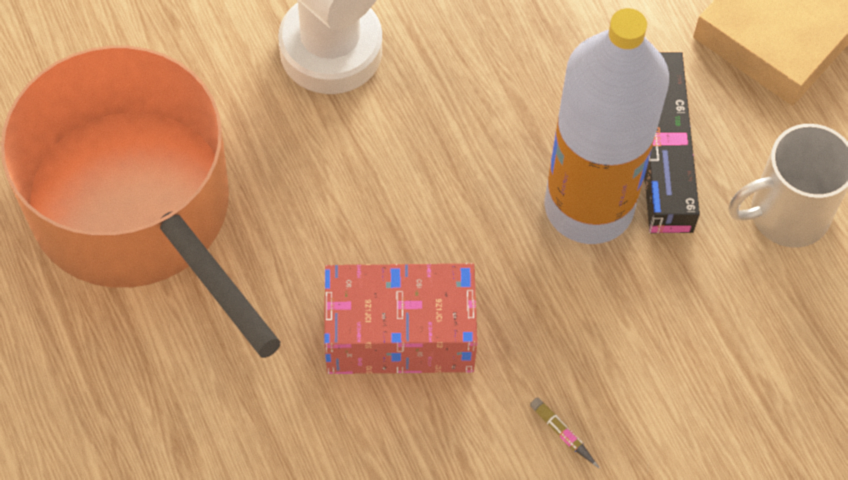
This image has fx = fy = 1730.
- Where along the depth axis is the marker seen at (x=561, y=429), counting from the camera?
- About 1.57 metres
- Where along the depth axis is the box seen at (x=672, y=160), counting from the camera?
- About 1.66 metres
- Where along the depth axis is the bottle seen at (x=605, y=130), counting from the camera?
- About 1.47 metres
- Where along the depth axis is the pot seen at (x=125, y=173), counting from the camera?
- About 1.68 metres
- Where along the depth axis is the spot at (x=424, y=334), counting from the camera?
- About 1.54 metres
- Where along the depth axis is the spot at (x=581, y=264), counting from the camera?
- About 1.65 metres
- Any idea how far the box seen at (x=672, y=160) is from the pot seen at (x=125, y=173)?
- About 0.53 metres
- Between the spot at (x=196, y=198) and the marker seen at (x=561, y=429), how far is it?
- About 0.39 metres
